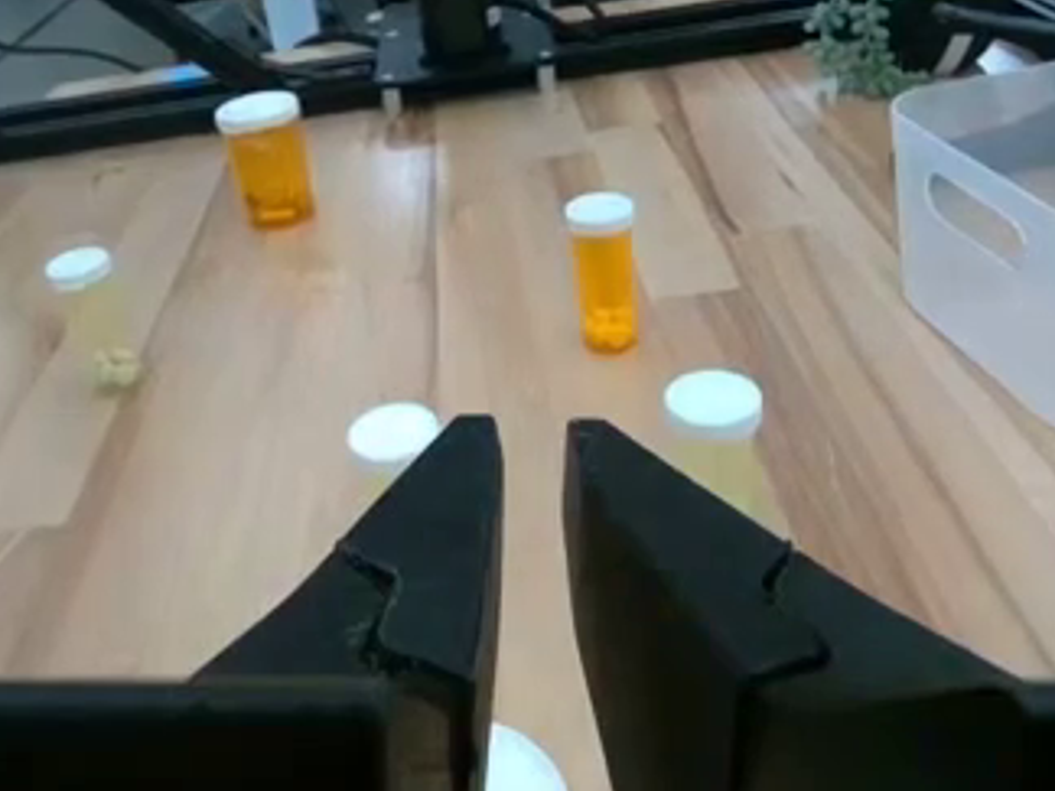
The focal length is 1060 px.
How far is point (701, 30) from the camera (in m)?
0.731
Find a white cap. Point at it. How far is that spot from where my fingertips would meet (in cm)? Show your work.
Where the fingertips would meet: at (552, 455), depth ≈ 10.9 cm
White cap: at (714, 398), depth ≈ 29.3 cm
Ahead = object depth - fingertip depth = 29.3 - 10.9 = 18.4 cm
Right of the fingertips ≈ 6.3 cm
Down from the fingertips ≈ 1.6 cm
Total distance = sqrt(ahead^2 + right^2 + down^2) = sqrt(18.4^2 + 6.3^2 + 1.6^2) = 19.5 cm
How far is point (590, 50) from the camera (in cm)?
72.2
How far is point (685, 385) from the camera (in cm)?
29.9
